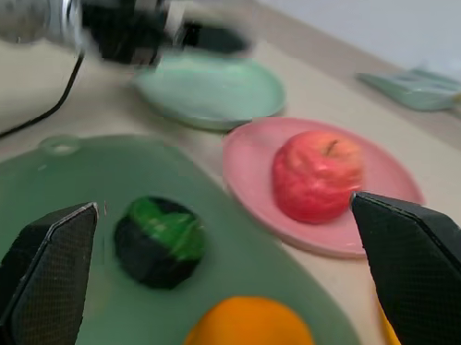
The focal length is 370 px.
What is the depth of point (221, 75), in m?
0.516
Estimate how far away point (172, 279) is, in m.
0.235
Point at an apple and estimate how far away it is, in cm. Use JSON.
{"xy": [317, 173], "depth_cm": 28.7}
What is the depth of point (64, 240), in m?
0.077
